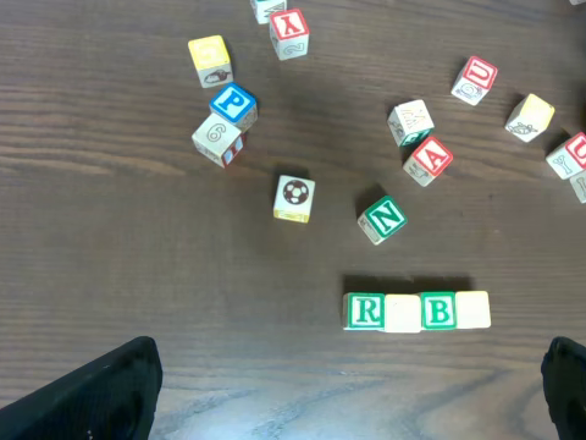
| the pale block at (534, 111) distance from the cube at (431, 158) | 123 millimeters |
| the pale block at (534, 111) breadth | 35 millimeters |
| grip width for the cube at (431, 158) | 39 millimeters |
